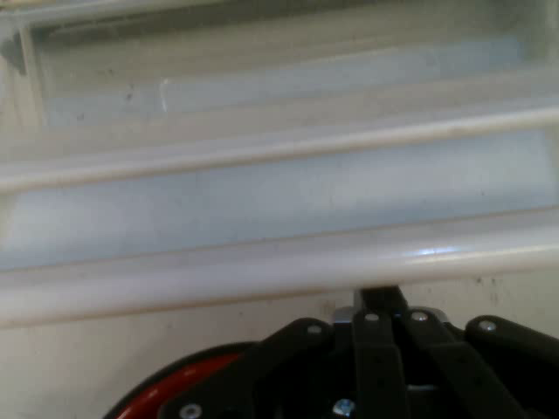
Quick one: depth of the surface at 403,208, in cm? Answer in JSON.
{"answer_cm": 32.4}

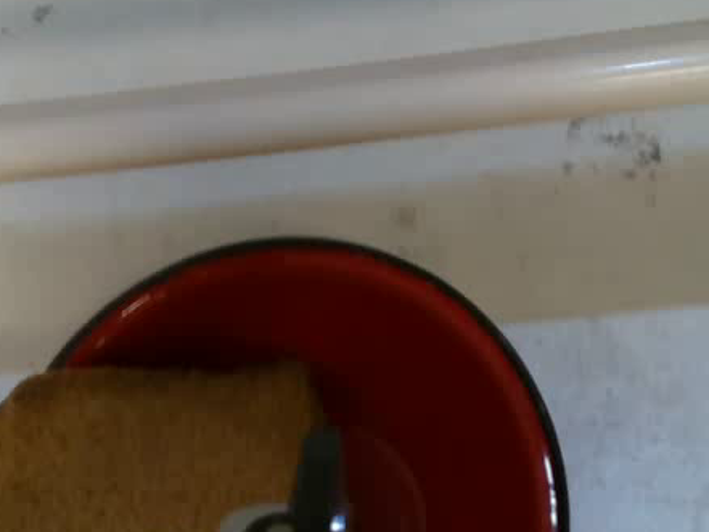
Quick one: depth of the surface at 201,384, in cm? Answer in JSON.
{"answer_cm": 28.5}

